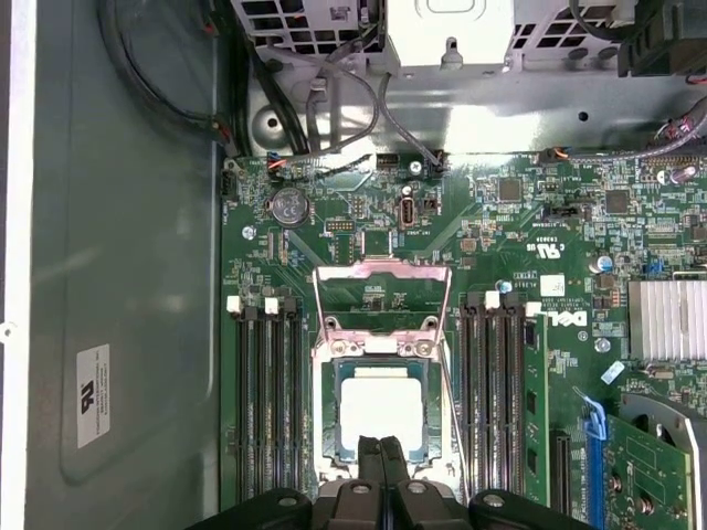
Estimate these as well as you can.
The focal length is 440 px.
Looking through the camera, the surface at (x=230, y=233) is about 25.0 cm away.
The cpu @ (x=381, y=405) has a depth from the camera of 23.3 cm.
The segment joining the surface at (x=603, y=203) and the surface at (x=230, y=233) has a length of 21.0 cm.
Relative to the camera, the surface at (x=603, y=203) sits at a depth of 23.9 cm.
